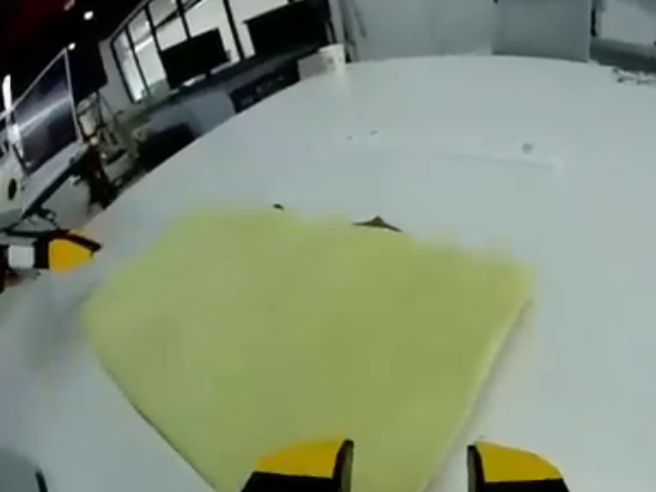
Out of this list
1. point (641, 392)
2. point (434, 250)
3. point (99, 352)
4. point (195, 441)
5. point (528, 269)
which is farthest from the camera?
point (99, 352)

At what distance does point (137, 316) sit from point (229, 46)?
457.9 centimetres

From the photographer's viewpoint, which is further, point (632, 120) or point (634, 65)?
point (634, 65)

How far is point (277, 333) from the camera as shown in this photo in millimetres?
231

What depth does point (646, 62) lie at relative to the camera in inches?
41.83

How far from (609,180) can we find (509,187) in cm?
10.3

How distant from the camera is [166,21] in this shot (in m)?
4.144

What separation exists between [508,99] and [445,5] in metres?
2.239

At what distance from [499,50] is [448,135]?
138.6 cm

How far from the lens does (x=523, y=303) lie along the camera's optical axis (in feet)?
0.624

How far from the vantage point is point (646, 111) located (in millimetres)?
362

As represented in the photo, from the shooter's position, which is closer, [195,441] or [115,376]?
[195,441]

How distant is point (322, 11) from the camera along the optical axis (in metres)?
2.190

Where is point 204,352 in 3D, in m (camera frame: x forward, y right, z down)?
(0.242, -0.091, 0.074)

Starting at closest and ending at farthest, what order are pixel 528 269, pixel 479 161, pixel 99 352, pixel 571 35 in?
pixel 528 269, pixel 99 352, pixel 479 161, pixel 571 35

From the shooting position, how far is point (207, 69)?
2.672 metres

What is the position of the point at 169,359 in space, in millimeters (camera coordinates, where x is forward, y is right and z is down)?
(247, -123, 82)

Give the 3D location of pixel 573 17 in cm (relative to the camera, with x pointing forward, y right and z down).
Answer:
(105.2, 96.9, -102.5)

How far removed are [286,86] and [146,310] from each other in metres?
2.359

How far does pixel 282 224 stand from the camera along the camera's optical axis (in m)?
0.338

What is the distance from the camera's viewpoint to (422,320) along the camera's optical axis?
0.200m

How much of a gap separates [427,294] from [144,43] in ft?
20.574

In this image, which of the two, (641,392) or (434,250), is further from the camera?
(434,250)
